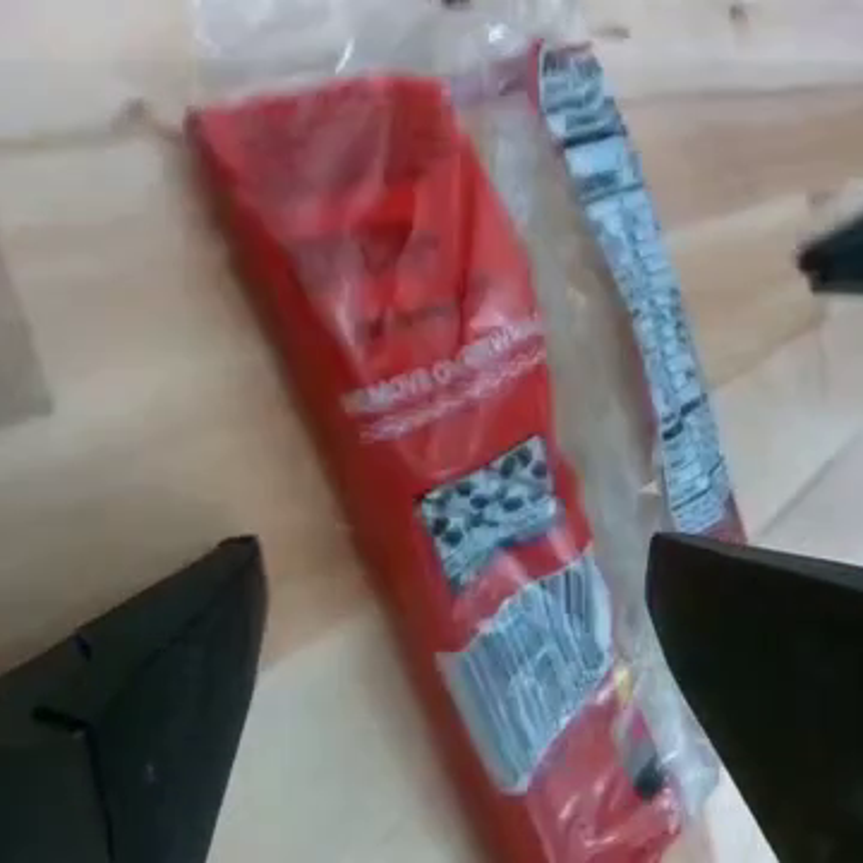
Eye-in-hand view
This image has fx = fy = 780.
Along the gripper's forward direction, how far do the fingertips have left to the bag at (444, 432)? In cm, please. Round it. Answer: 2
